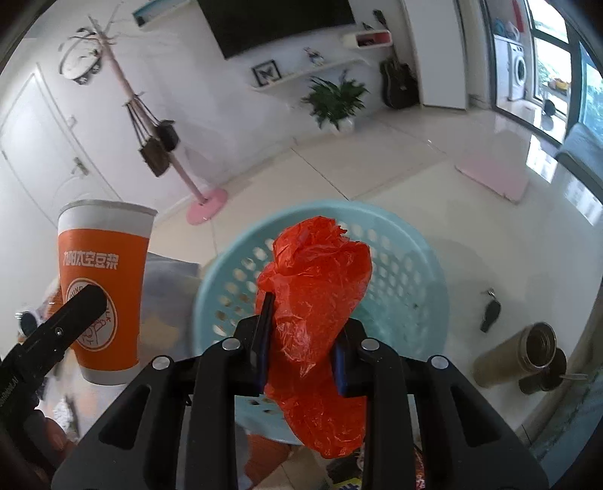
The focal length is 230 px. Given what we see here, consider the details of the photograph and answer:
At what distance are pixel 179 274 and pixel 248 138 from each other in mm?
1671

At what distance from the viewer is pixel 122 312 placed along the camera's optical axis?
110 mm

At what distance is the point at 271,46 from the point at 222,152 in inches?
36.51

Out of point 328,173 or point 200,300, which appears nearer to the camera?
point 200,300

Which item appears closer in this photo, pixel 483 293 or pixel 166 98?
pixel 483 293

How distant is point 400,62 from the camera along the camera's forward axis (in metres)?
1.50

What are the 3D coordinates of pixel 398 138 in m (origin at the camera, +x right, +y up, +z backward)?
(0.721, 0.789, -1.484)

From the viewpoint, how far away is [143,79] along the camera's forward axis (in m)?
1.01

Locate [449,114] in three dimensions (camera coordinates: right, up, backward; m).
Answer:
(1.351, 1.188, -1.547)

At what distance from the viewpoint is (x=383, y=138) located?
153.5 cm

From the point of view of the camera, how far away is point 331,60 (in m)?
1.41

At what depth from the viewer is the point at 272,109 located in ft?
5.14

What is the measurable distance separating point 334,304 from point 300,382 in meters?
0.04

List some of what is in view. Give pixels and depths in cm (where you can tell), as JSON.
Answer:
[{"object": "light blue plastic basket", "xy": [414, 256], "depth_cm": 20.6}, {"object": "metal flask", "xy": [516, 354]}, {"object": "dark key fob", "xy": [491, 309], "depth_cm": 32.5}, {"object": "crumpled red plastic bag", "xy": [316, 302], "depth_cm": 8.9}, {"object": "pink coat stand", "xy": [207, 200], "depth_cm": 167.6}]

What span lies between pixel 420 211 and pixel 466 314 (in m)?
0.29

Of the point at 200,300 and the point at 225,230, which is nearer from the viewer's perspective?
the point at 200,300

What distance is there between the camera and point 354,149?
1.54m

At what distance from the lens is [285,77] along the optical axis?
1.36 metres
